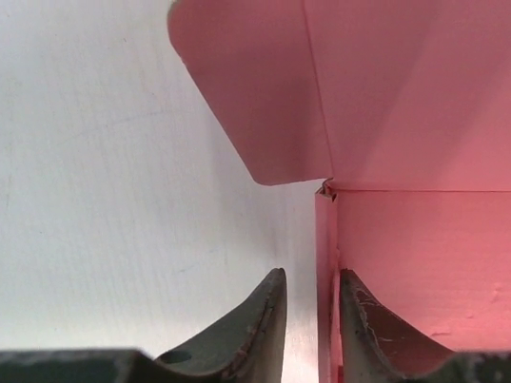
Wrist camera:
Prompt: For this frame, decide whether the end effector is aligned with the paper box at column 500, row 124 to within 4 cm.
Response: nope

